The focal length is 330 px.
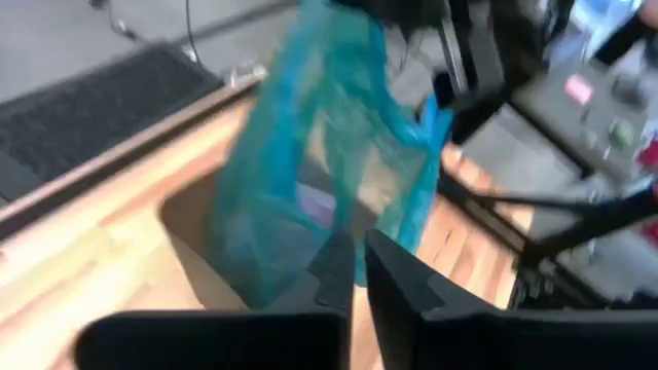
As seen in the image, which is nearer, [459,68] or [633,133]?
[459,68]

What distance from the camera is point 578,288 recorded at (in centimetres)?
75.9

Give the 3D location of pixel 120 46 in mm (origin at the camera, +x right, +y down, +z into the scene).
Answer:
(-1058, -710, 1652)

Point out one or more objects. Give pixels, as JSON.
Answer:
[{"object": "blue bag", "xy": [308, 175]}]

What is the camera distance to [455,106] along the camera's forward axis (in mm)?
218

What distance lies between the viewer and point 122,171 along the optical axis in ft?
1.838

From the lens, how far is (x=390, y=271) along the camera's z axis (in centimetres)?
7.4

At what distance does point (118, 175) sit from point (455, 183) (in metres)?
0.700

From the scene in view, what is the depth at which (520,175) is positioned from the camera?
229.6 centimetres

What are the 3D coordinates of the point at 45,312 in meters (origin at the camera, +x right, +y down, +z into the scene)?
(-0.373, 0.163, 0.429)

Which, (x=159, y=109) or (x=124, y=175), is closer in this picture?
(x=124, y=175)

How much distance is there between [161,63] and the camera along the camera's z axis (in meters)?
0.960

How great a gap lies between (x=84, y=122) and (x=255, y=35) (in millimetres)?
1483

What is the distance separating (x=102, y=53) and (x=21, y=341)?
5.327 ft

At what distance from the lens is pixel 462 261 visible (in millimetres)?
711

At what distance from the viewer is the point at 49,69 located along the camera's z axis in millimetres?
1458

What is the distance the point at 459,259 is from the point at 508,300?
5.25 inches

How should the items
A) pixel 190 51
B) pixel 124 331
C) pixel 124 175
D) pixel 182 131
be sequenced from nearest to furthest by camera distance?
pixel 124 331 → pixel 124 175 → pixel 182 131 → pixel 190 51
